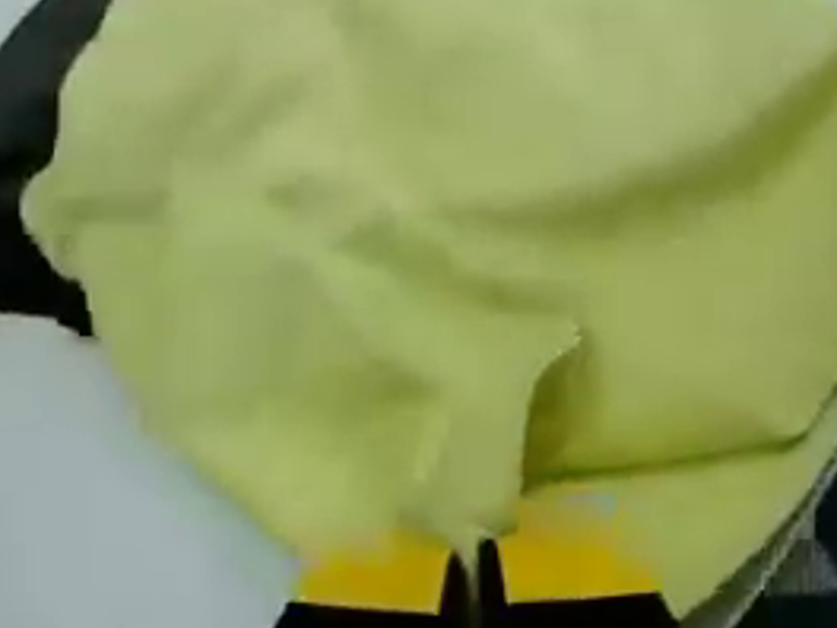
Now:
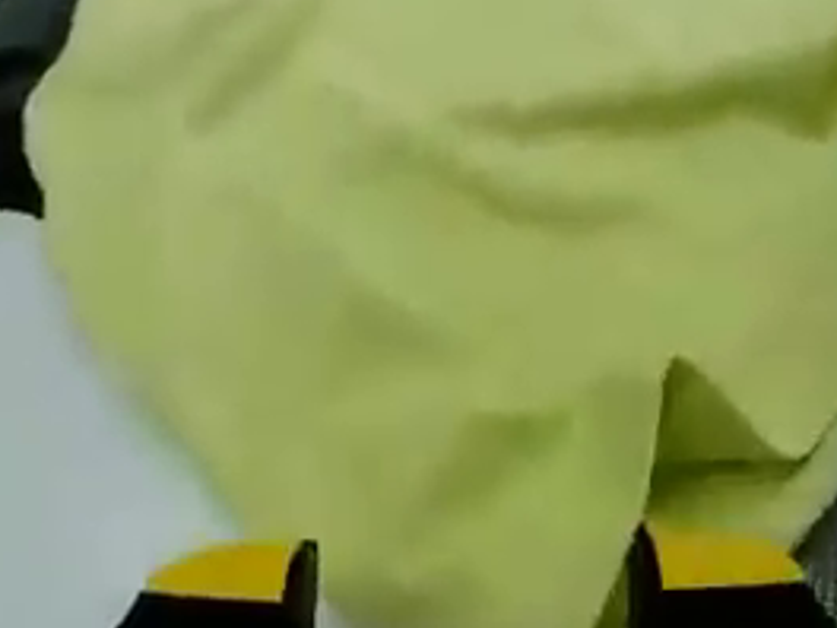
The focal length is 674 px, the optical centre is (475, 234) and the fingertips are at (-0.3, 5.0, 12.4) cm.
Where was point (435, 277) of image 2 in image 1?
[450, 358]
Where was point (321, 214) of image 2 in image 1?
[334, 301]
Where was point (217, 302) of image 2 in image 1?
[250, 392]
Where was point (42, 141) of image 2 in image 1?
[44, 240]
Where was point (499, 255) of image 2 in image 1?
[505, 335]
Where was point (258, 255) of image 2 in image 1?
[278, 341]
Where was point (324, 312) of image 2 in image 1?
[351, 392]
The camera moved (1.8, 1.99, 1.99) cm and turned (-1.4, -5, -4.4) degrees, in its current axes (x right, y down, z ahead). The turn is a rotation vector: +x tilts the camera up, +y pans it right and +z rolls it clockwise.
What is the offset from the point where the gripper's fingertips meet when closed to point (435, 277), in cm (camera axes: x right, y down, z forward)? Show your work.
Match in image 1: (450, 358)
Lens distortion: small
Corrected for the turn = (450, 358) rotated by (1.4, 5, 4.4) degrees = (500, 341)
Shift in x = 500 - 435 = 65 px
Pixels from centre = 500 - 475 = 25 px
Depth = (focal length · move right - pixels from centre · move ahead) / shift = (674 · 1.8 - 25 · 1.99) / 65 = (1213.2 - 49.75) / 65 = 1163.45 / 65 = 17.9 cm
Right of the camera = (x - centre x) · depth / focal length = (435 - 475) · 17.9 / 674 = -1.1 cm
Down from the camera = (y - centre y) · depth / focal length = (277 - 234) · 17.9 / 674 = 1.1 cm
From the fingertips = (right, down, depth) - fingertips = (-1.1, 1.1, 17.9) - (-0.3, 5.0, 12.4) = (-0.8, -3.9, 5.5) cm
Between the fingers? no
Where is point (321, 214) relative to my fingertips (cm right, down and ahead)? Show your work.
Match in image 1: (334, 301)
Lens distortion: small
Corrected for the turn = (334, 301) rotated by (1.4, 5, 4.4) degrees = (391, 275)
Shift in x = 391 - 321 = 70 px
Pixels from centre = 391 - 475 = -84 px
Depth = (focal length · move right - pixels from centre · move ahead) / shift = (674 · 1.8 - (-84) · 1.99) / 70 = (1213.2 - (-167.16)) / 70 = 1380.36 / 70 = 19.7 cm
Right of the camera = (x - centre x) · depth / focal length = (321 - 475) · 19.7 / 674 = -4.5 cm
Down from the camera = (y - centre y) · depth / focal length = (214 - 234) · 19.7 / 674 = -0.6 cm
From the fingertips = (right, down, depth) - fingertips = (-4.5, -0.6, 19.7) - (-0.3, 5.0, 12.4) = (-4.2, -5.6, 7.3) cm
Between the fingers? no
